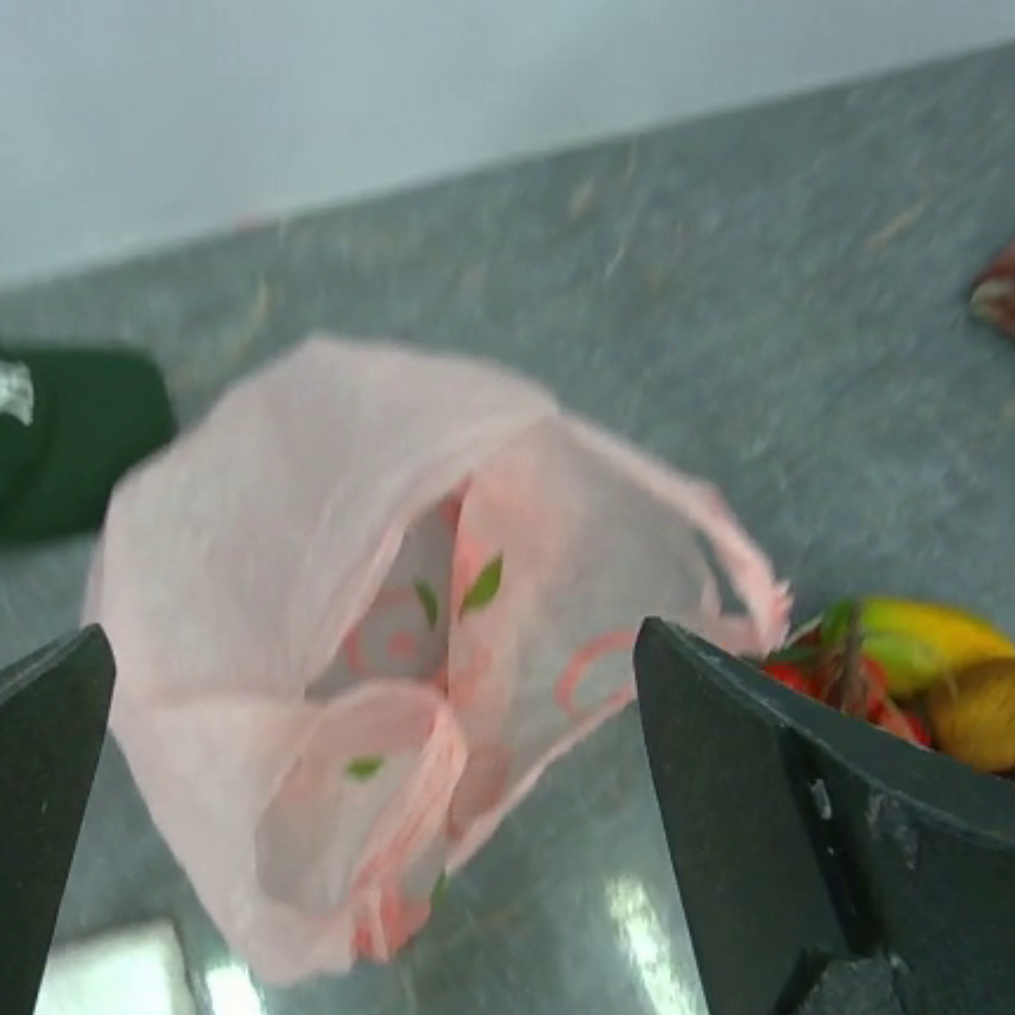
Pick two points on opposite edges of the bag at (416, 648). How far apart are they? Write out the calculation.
Actual size ≈ 27.2 cm
Edges: (217, 403), (530, 788)
Apparent size = sqrt((530 - 217)^2 + (788 - 403)^2) = 496 px
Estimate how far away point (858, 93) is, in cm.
80.1
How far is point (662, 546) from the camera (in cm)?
56.2
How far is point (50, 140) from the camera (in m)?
0.591
